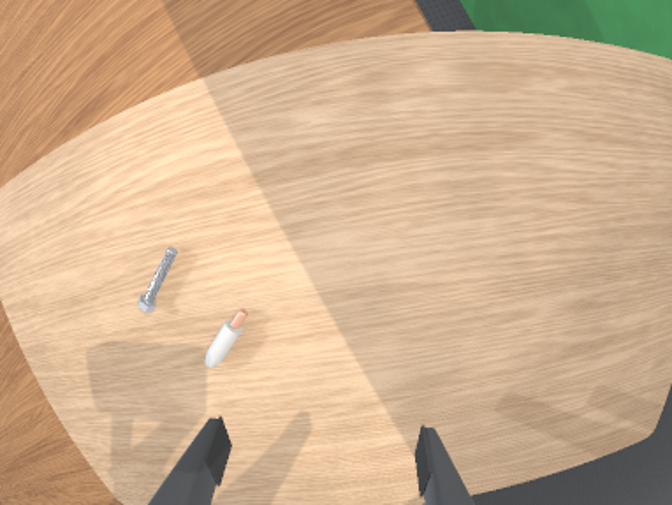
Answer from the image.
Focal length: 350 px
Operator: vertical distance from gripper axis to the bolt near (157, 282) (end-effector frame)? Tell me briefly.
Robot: Just 2.2cm up.
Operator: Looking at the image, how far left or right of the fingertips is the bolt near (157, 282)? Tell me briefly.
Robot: 9.2cm left to line up with the bolt near (157, 282).
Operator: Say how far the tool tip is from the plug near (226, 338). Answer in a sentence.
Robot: I estimate 8.7cm.
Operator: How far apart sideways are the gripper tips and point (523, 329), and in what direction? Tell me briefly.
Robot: Looks like 10.4cm right.
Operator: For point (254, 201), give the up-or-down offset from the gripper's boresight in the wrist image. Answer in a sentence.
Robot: Nudge it 5.7cm up.
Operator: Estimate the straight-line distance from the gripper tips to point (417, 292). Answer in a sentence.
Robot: I estimate 9.1cm.
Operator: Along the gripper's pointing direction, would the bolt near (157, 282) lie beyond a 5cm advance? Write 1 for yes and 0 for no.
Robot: 1
